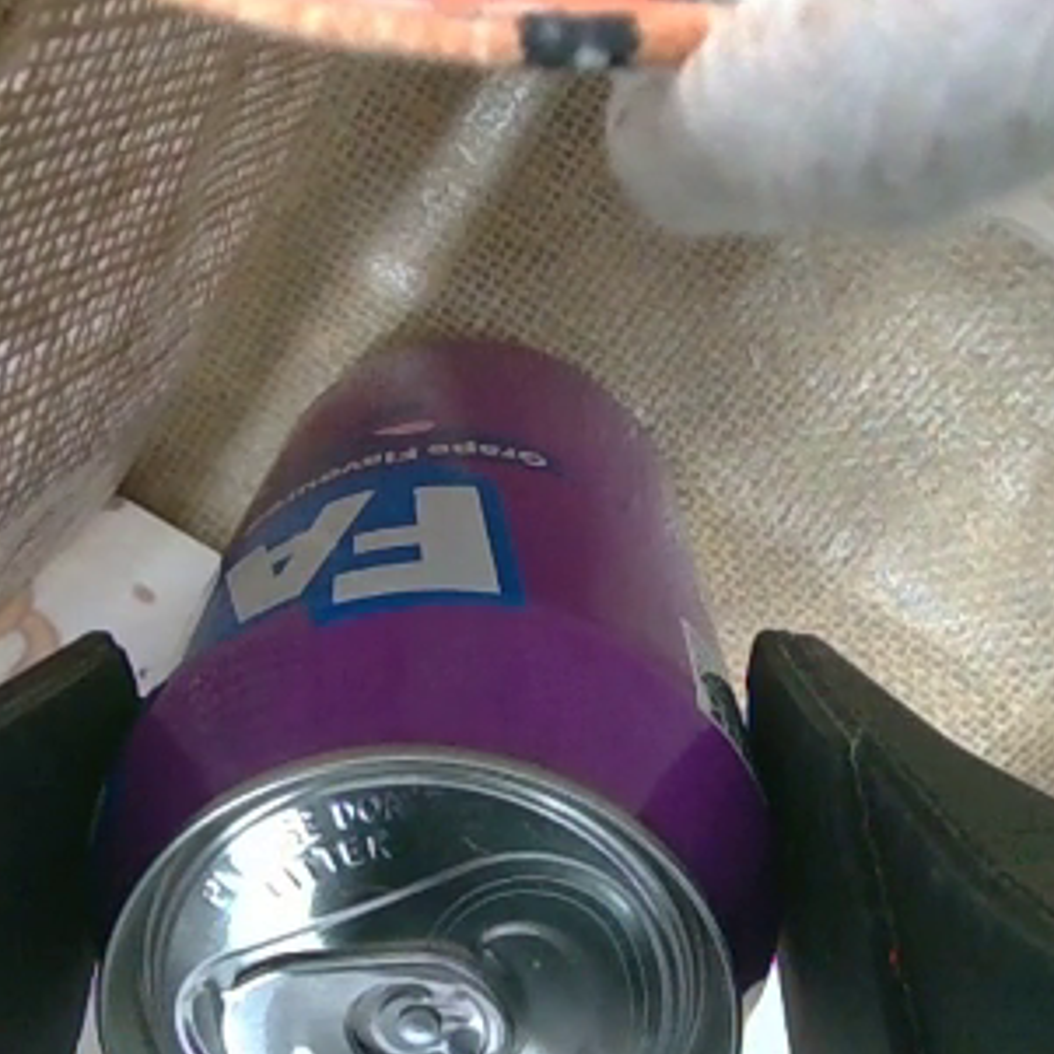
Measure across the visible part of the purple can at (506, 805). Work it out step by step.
Real size: about 5.4 cm
Endpoints: (106, 805), (761, 805)
Size in the image = 761 - 106 = 655 px
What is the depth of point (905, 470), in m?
0.21
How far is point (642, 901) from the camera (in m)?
0.10
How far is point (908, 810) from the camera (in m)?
0.09
